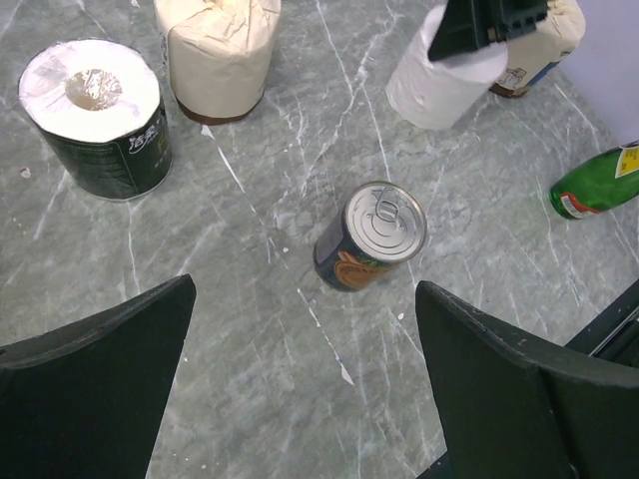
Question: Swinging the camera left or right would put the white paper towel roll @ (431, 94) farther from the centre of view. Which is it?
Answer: Left

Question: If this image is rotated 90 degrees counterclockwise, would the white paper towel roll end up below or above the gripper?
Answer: Above

